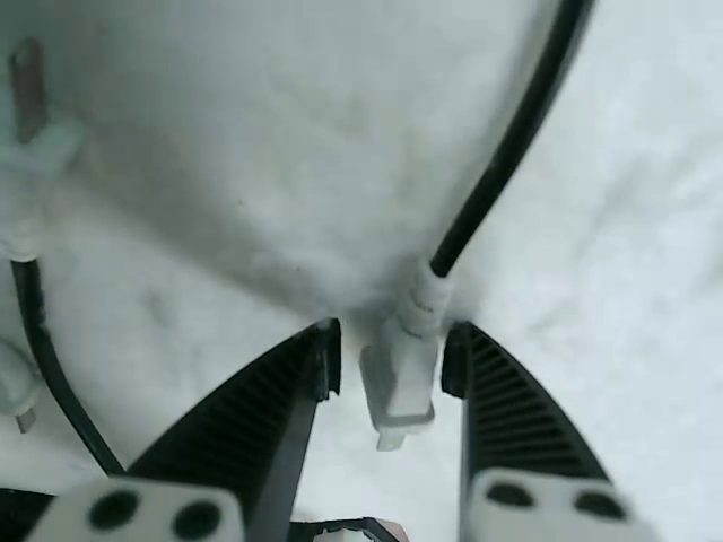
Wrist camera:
> What's the depth of the white plug at pixel (401,379) in this frame, in m?
about 0.110 m
> Is pixel (89,366) less than 0.21 m away from where the picture was taken?
yes
> I'd like the distance from the camera to pixel (137,47). Use m.
about 0.074 m
> Is pixel (57,453) at a shallower depth than pixel (364,87)?
no
> What's the camera's distance to pixel (454,174), in m?
about 0.084 m
> For this image, determine the depth of pixel (19,29). Use m.
about 0.073 m
